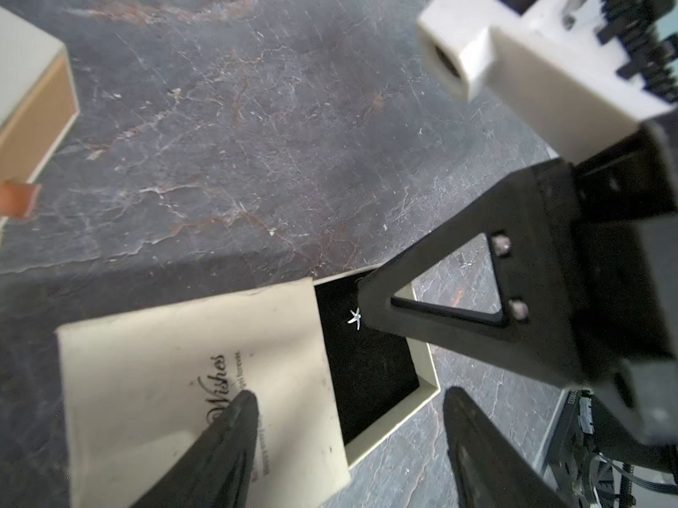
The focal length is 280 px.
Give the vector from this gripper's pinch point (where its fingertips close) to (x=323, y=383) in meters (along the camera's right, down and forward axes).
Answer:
(-0.010, 0.001, 0.019)

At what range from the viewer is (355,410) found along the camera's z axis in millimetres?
139

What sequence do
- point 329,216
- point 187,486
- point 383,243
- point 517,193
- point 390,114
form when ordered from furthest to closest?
point 390,114 → point 383,243 → point 329,216 → point 517,193 → point 187,486

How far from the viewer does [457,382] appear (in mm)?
218

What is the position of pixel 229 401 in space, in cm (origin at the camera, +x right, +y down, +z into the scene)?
(-3.6, 4.6, 9.7)

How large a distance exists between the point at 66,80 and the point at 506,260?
0.165 m

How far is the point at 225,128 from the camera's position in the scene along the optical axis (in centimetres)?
15.4

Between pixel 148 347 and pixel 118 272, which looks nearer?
pixel 148 347

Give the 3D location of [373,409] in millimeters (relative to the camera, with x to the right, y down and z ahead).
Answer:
(18, 73, 145)

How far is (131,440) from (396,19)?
1.181 ft

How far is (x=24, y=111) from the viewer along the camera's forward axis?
3.31 inches

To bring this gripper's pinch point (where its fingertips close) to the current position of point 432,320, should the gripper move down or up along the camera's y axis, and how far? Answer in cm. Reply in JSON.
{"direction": "up", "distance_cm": 2.0}

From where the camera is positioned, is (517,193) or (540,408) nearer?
(517,193)

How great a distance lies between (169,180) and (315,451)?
12.5cm

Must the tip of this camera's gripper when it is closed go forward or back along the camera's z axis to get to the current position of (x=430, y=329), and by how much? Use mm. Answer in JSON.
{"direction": "forward", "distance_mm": 31}

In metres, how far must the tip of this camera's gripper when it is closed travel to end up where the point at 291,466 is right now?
0.031

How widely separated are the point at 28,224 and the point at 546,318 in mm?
186

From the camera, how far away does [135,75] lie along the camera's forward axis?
0.440 ft

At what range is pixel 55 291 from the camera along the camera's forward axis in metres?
0.105

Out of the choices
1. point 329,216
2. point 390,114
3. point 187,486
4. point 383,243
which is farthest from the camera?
point 390,114

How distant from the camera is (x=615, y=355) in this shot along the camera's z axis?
78 millimetres

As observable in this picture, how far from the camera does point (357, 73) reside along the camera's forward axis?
228 mm

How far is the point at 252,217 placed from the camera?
0.499 feet

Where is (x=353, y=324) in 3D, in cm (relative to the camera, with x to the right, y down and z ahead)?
(0.8, 3.4, 14.8)

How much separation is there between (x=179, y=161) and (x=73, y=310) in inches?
2.78

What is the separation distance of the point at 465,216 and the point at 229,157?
0.121 meters

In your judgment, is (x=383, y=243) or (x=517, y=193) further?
(x=383, y=243)
